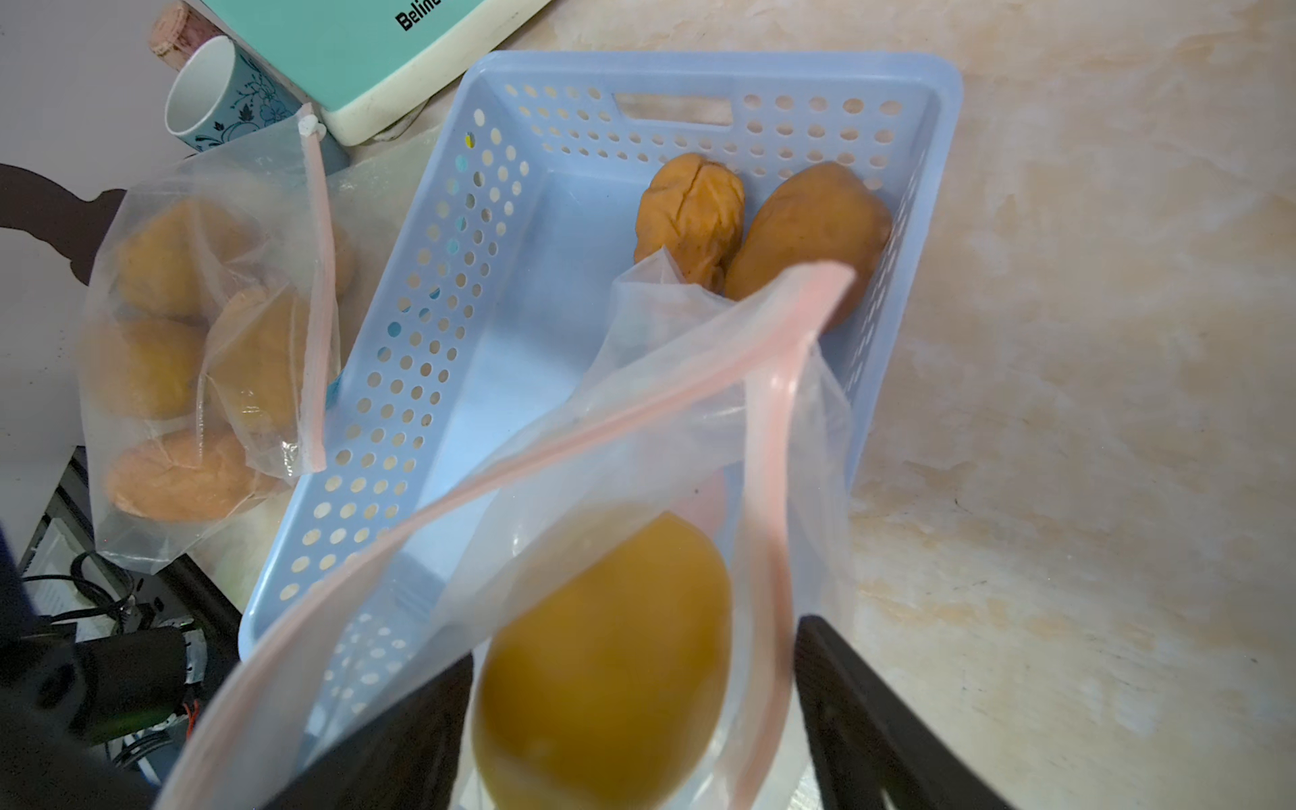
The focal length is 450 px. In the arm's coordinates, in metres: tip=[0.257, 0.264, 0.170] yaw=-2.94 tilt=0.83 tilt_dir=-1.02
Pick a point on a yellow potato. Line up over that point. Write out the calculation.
Yellow potato: pixel (602, 666)
Going straight down, the gripper lands at: (635, 648)
Error right in the image ≈ -0.005 m
Error up in the image ≈ -0.003 m
Image right, in the arm's axes = (cos(yaw), sin(yaw)) = (cos(-2.94), sin(-2.94)) = (-0.980, -0.200)
Image up, in the arm's axes = (-sin(yaw), cos(yaw)) = (0.200, -0.980)
Move = error right · image right + error up · image up = -0.005 · (-0.980, -0.200) + (-0.003) · (0.200, -0.980) = (0.004, 0.004) m
Goal = tip + move = (0.257, 0.264) + (0.004, 0.004) = (0.261, 0.268) m
Length of the move = √(0.004² + 0.004²) = 0.006 m
Lined up before the move (within 0.02 m)? 0.006 < 0.02, so yes
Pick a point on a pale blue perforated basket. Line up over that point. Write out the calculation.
Pale blue perforated basket: pixel (700, 69)
Going straight down, the gripper lands at: (635, 648)
Error right in the image ≈ 0.009 m
Error up in the image ≈ 0.218 m
Image right, in the arm's axes = (cos(yaw), sin(yaw)) = (cos(-2.94), sin(-2.94)) = (-0.980, -0.200)
Image up, in the arm's axes = (-sin(yaw), cos(yaw)) = (0.200, -0.980)
Move = error right · image right + error up · image up = 0.009 · (-0.980, -0.200) + 0.218 · (0.200, -0.980) = (0.035, -0.215) m
Goal = tip + move = (0.257, 0.264) + (0.035, -0.215) = (0.292, 0.049) m
Length of the move = √(0.035² + (-0.215)²) = 0.218 m
Lined up before the move (within 0.02 m)? 0.218 ≥ 0.02, so no
